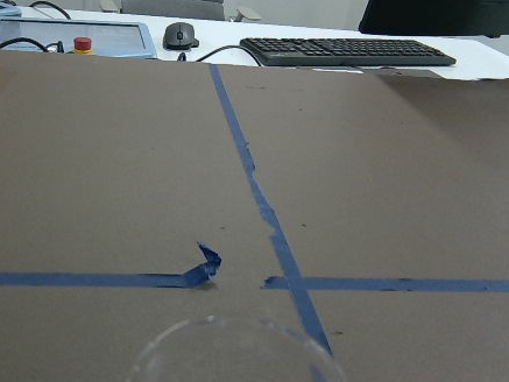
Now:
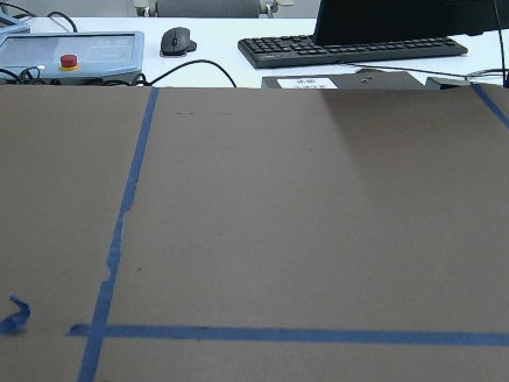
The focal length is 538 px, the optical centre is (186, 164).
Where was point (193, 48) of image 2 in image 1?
[196, 44]
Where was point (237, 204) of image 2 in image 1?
[362, 168]
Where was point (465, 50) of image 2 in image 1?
[453, 61]
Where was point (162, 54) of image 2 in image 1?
[166, 47]
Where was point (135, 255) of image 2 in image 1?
[289, 212]
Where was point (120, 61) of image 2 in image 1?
[132, 48]
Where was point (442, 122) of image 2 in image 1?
[505, 106]
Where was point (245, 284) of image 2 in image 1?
[420, 240]
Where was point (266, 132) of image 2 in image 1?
[348, 106]
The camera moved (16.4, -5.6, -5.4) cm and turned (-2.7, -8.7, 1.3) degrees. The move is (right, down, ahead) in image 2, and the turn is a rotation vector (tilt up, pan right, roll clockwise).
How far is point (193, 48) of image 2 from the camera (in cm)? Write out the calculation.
Same point in image 1: (196, 44)
Lens distortion: small
Without the rotation = (196, 44) rotated by (2.7, 8.7, -1.3) degrees = (276, 14)
Parallax in x = 276 − 193 = 83 px
Pixels from centre = 276 − 186 = 90 px
Depth = (focal length × move right − pixels from centre × move ahead) / parallax = (538 × 16.4 − 90 × (-5.4)) / 83 = (8823.2 − (-486)) / 83 = 9309.2 / 83 = 112.2 cm
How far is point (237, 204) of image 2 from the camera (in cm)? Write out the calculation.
Same point in image 1: (362, 168)
Lens distortion: small
Without the rotation = (362, 168) rotated by (2.7, 8.7, -1.3) degrees = (458, 137)
Parallax in x = 458 − 237 = 221 px
Pixels from centre = 458 − 186 = 272 px
Depth = (focal length × move right − pixels from centre × move ahead) / parallax = (538 × 16.4 − 272 × (-5.4)) / 221 = (8823.2 − (-1468.8)) / 221 = 10292 / 221 = 46.6 cm
